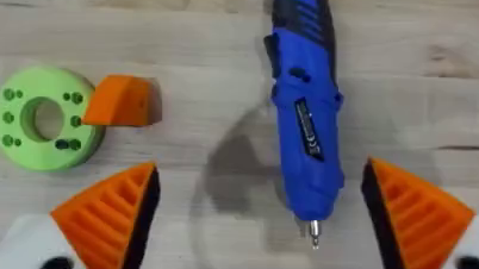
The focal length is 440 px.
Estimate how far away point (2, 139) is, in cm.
36.4
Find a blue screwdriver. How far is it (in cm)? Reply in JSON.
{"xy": [308, 98], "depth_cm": 33.1}
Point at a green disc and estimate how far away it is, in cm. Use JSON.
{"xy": [42, 82], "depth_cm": 36.0}
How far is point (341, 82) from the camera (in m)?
0.371
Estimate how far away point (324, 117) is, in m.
0.334
